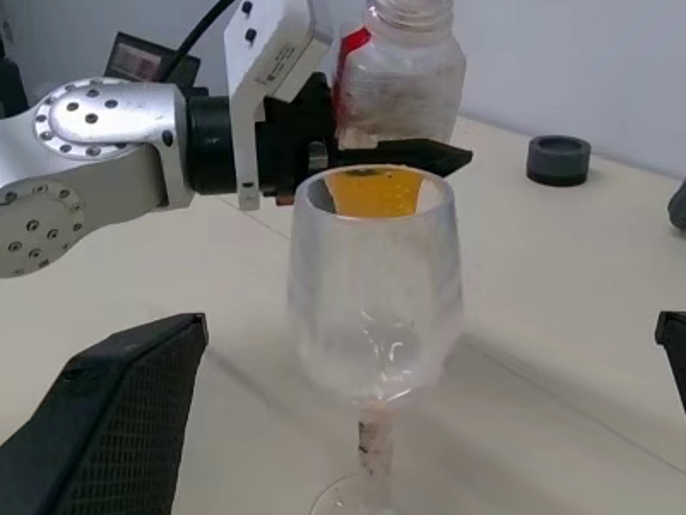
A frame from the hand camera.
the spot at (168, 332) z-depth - 9.0 cm.
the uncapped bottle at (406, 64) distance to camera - 29.6 cm.
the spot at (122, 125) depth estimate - 29.7 cm.
